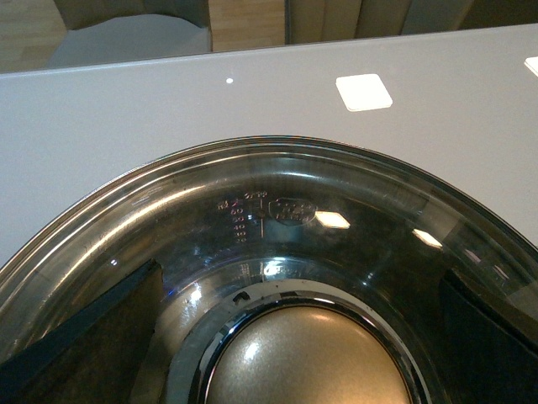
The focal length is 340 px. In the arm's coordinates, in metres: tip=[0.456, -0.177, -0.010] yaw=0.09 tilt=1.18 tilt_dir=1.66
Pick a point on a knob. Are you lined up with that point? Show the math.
Knob: pixel (311, 354)
Spot straight below the gripper: (270, 387)
Gap right in the image ≈ 0.001 m
Gap up in the image ≈ -0.025 m (measured in the arm's xy plane; from this camera angle, the point appears above the landing spot)
Image right, in the arm's axes = (cos(yaw), sin(yaw)) = (cos(0.09), sin(0.09)) = (0.996, 0.090)
Image up, in the arm's axes = (-sin(yaw), cos(yaw)) = (-0.090, 0.996)
Move = gap right * image right + gap up * image up = 0.001 * (0.996, 0.090) + (-0.025) * (-0.090, 0.996) = (0.003, -0.025) m
New position = tip + move = (0.456, -0.177) + (0.003, -0.025) = (0.459, -0.202) m
Distance to move = sqrt(0.003^2 + (-0.025)^2) = 0.025 m
Lined up (within 0.02 m)? 0.025 >= 0.02, so no
